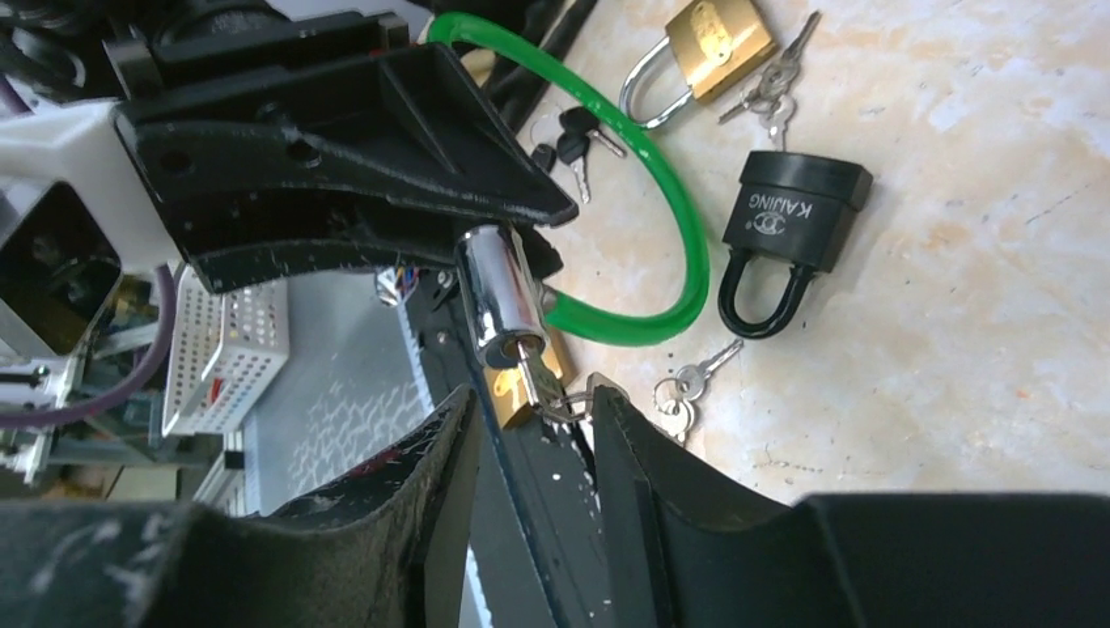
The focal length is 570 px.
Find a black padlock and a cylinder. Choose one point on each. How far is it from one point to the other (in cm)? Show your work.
Black padlock: at (803, 190), depth ~ 25.2 cm
Cylinder: at (495, 275), depth ~ 16.2 cm
Gap across the image ~ 13.5 cm
Depth gap = 25.2 - 16.2 = 9.0 cm
Distance = sqrt(gap across the image**2 + depth gap**2) = sqrt(13.5**2 + 9.0**2) = 16.2 cm
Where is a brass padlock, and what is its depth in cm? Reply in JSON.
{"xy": [719, 39], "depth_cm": 32.0}
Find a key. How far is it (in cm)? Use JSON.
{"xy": [572, 147], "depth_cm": 40.6}
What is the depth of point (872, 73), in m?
0.27
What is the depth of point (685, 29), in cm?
34.0
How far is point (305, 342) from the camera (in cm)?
68.1
